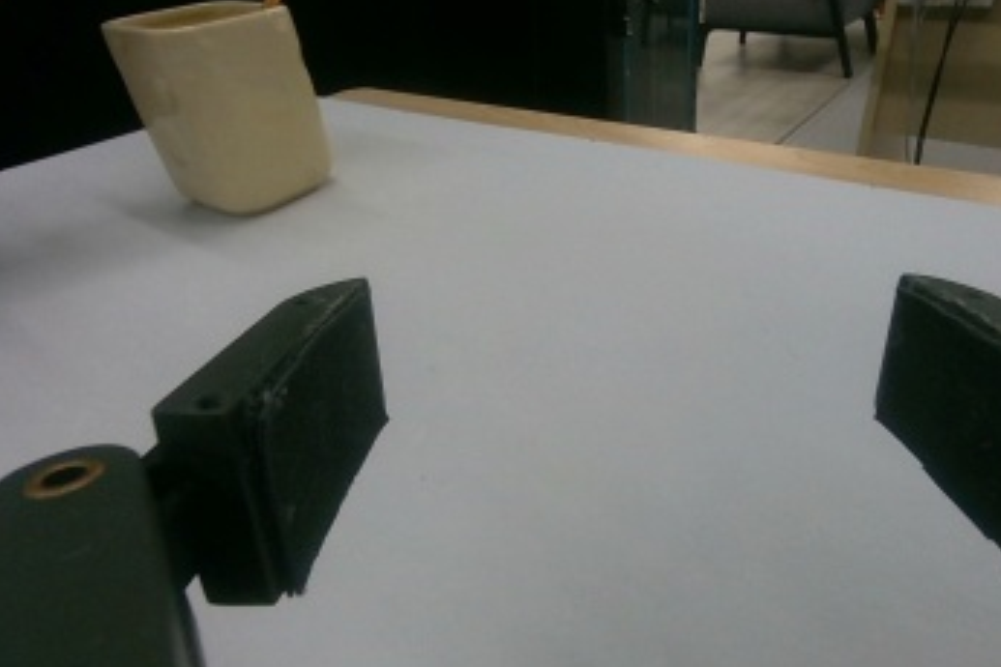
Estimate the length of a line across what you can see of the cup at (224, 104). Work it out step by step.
Physical size ≈ 9.9 cm
Edges: (147, 128), (308, 79)
Apparent size = √((308 - 147)² + (128 - 79)²) = 168 px
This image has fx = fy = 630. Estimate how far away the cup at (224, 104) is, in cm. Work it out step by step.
Depth = focal length × physical size / apparent size = 630 × 9.9 / 168 = 37.1 cm
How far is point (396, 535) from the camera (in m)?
0.195
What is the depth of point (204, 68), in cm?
34.4
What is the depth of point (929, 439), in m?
0.094
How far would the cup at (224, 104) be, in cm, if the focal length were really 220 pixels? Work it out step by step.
Depth = focal length × physical size / apparent size = 220 × 9.9 / 168 = 13.0 cm
